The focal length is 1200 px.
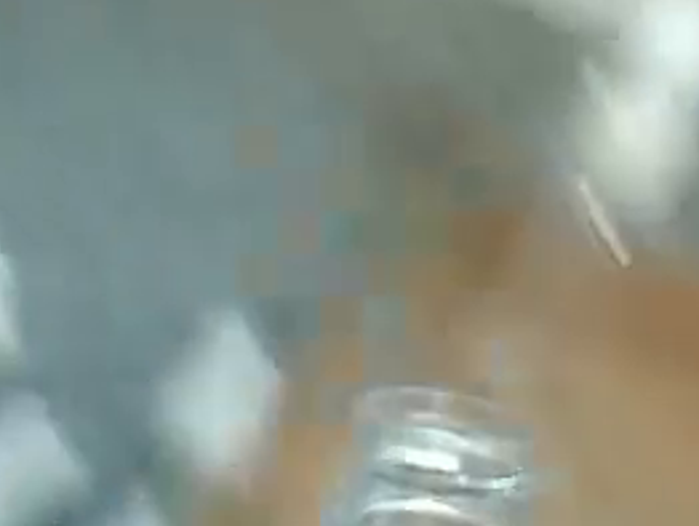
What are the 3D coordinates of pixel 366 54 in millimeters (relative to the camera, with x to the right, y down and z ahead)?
(7, -78, 466)

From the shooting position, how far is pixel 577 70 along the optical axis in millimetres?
472

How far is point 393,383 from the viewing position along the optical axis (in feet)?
1.14

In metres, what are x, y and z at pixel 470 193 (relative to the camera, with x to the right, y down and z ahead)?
(0.042, -0.024, 0.420)

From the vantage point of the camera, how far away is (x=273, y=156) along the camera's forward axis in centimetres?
42.3

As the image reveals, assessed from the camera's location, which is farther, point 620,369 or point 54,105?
point 54,105

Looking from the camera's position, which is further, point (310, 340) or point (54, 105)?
point (54, 105)

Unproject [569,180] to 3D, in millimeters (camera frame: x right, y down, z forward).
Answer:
(78, -30, 429)

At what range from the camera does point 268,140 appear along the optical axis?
428 millimetres

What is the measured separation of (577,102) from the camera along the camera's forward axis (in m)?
0.46

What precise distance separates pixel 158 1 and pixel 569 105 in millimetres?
161

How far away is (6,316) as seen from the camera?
365 millimetres

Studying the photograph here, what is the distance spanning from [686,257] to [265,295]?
14.5cm

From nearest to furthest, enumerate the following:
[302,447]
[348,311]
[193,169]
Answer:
[302,447]
[348,311]
[193,169]

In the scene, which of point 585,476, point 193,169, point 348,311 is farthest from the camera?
point 193,169

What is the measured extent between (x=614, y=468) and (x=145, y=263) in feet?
0.52

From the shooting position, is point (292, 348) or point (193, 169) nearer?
point (292, 348)

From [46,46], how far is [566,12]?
0.658 ft

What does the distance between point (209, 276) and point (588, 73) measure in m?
0.18

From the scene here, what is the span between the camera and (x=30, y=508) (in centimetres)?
32.1

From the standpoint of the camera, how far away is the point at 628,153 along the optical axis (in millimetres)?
442

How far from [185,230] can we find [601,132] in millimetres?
160

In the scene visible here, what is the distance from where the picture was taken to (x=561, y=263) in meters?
0.37
